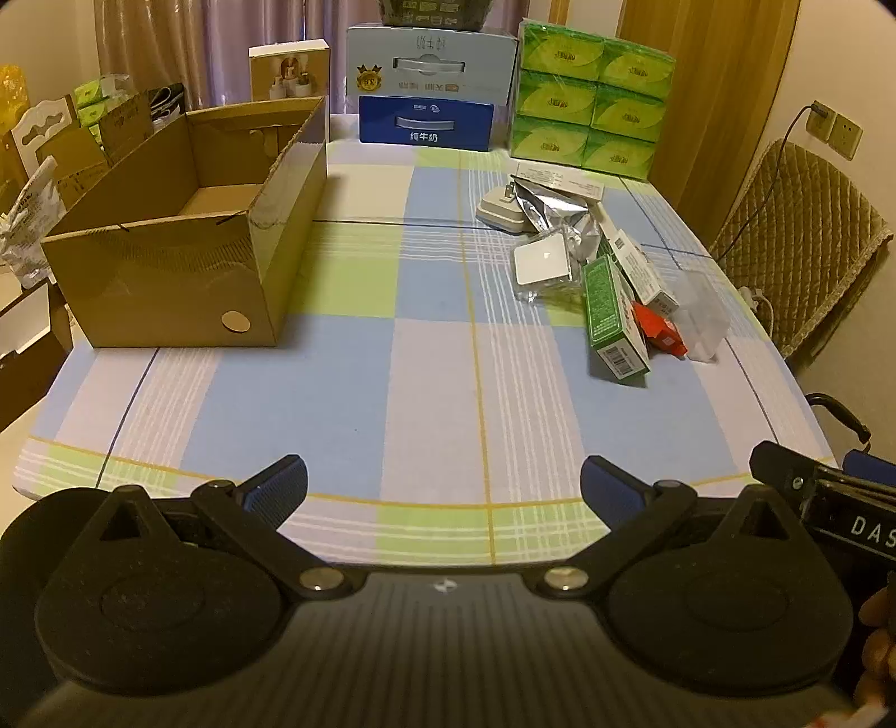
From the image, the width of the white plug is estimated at 1.8 inches.
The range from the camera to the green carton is 12.6 inches.
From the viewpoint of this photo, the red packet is 14.2 inches away.
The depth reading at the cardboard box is 9.6 inches.
